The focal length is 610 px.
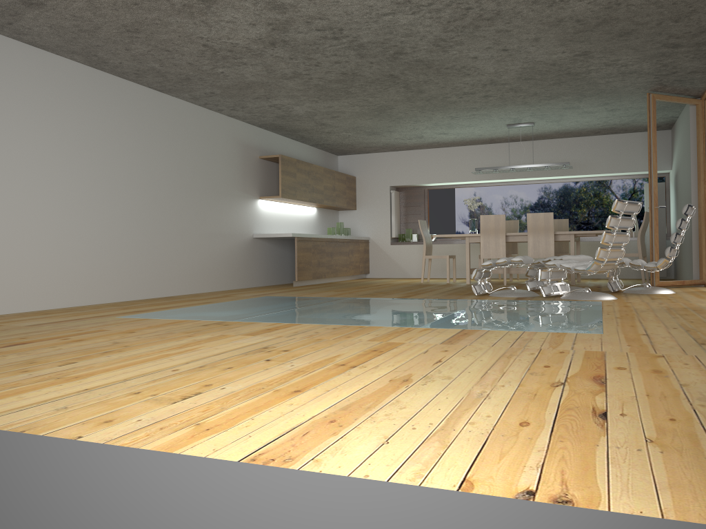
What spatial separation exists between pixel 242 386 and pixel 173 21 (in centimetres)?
385

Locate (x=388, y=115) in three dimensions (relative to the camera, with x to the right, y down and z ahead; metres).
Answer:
(0.51, -1.86, 8.69)

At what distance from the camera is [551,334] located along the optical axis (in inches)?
141

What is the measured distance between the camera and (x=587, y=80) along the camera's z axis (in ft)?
23.2

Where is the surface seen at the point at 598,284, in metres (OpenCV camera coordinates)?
(3.46, 0.54, 8.60)

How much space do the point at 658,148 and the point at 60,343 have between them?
706 cm

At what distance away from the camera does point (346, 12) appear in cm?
497

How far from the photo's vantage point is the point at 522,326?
3963 millimetres

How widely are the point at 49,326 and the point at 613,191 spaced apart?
30.9 feet

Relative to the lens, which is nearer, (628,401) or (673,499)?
(673,499)

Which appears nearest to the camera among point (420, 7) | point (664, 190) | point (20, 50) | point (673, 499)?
point (673, 499)

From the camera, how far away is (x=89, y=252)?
20.5ft

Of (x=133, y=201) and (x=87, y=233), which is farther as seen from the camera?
(x=133, y=201)

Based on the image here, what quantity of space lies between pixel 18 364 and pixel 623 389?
2.58 m

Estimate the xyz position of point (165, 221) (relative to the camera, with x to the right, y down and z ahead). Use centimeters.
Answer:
(-225, -30, 733)

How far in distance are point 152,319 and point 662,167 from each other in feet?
20.7

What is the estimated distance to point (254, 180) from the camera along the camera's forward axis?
364 inches

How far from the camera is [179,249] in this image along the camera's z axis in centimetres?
758

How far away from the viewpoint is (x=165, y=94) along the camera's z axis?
7.38 meters

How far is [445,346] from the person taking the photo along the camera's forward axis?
3176mm

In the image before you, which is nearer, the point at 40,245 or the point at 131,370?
the point at 131,370

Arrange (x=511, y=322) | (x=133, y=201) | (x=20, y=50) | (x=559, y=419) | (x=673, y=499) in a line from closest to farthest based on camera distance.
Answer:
(x=673, y=499) → (x=559, y=419) → (x=511, y=322) → (x=20, y=50) → (x=133, y=201)

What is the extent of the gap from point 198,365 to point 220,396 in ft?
2.13
